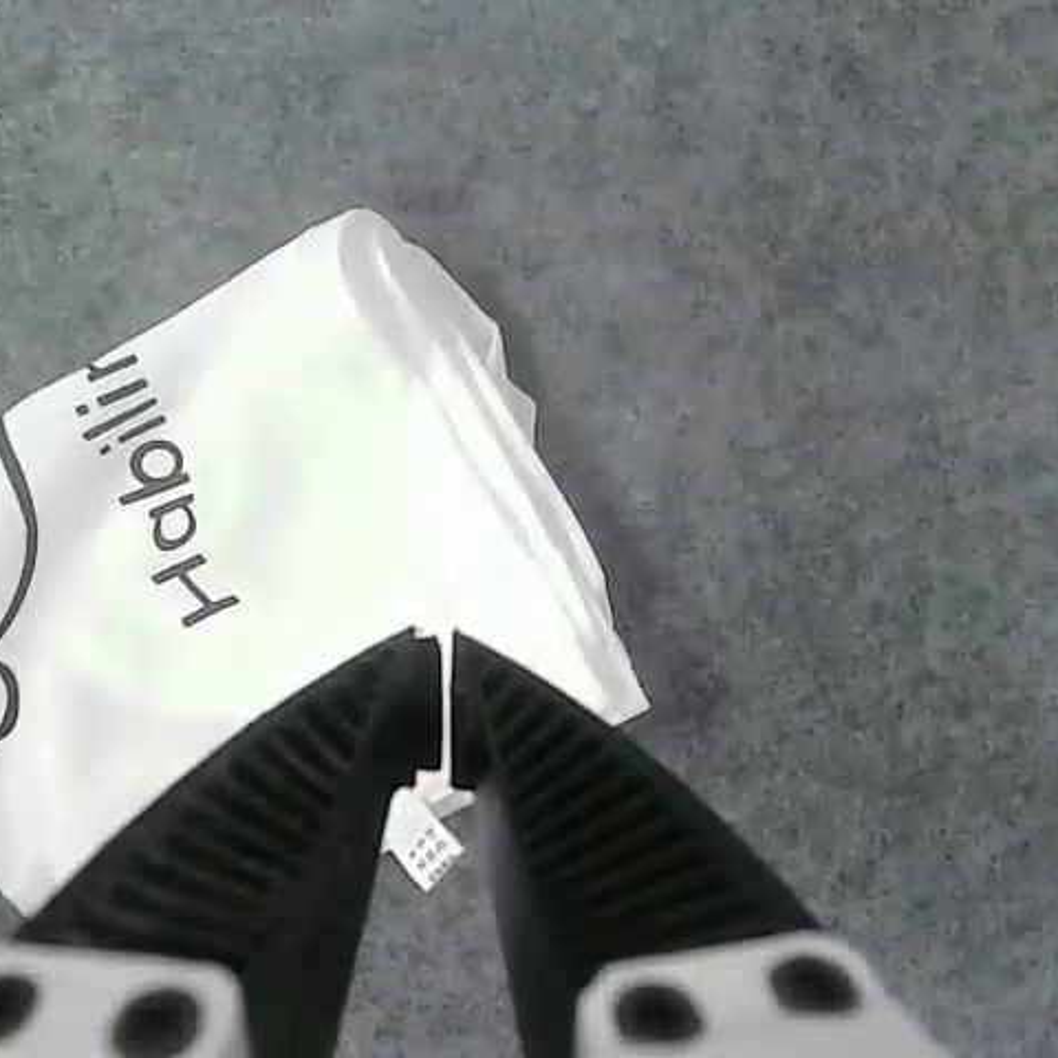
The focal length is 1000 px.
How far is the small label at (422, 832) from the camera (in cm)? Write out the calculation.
Physical size ≈ 1.3 cm
Edges: (396, 856), (437, 820)
Size in pixels = √((437 - 396)² + (856 - 820)²) = 55 px
Distance = focal length · physical size / size in pixels = 1000 · 1.3 / 55 = 23.6 cm
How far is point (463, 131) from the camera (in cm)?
26.4
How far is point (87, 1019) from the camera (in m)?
0.070
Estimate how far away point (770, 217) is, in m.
0.266
